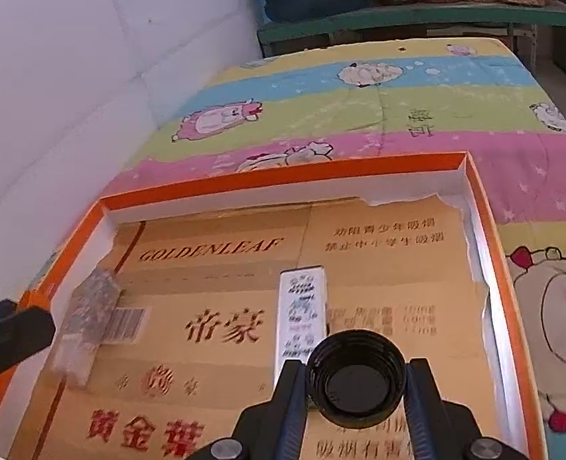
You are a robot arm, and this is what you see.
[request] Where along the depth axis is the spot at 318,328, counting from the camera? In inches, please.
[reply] 7.6 inches
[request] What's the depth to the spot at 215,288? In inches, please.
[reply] 9.8 inches
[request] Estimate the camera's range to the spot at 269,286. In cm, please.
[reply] 23.9 centimetres
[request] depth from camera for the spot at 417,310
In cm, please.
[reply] 19.8 centimetres
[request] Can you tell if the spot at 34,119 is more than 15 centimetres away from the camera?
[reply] yes
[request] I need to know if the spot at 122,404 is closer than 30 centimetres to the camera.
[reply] yes
